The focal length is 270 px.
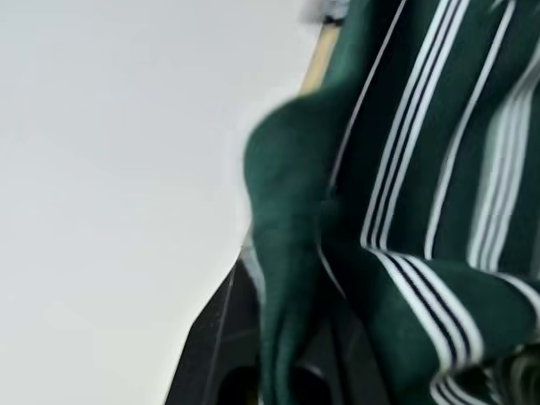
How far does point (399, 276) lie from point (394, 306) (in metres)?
0.010

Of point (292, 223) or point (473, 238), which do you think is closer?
point (292, 223)

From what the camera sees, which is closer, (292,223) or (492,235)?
(292,223)

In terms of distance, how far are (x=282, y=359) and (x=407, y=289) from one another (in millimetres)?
37

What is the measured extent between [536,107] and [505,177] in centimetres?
3.2

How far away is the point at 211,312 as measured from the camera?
2.31 inches

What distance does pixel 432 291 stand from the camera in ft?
0.226

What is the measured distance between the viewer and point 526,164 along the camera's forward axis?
4.06 inches

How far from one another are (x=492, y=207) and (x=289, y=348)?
0.098 meters

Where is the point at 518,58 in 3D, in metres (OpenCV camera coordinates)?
(0.094, -0.054, 0.105)

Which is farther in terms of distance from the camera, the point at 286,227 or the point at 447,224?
the point at 447,224

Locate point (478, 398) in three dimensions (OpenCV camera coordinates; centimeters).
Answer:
(5.7, 5.4, 7.0)

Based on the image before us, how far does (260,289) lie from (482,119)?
0.110m

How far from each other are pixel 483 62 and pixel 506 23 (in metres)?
0.017

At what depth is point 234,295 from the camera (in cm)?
6.0

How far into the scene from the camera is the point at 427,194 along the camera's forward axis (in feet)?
0.356

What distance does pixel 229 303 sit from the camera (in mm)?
59

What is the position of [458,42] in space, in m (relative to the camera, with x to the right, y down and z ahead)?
(0.074, -0.063, 0.111)

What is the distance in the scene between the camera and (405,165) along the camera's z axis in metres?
0.109

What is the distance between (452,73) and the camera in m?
0.111

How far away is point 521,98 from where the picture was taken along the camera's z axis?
10.5cm
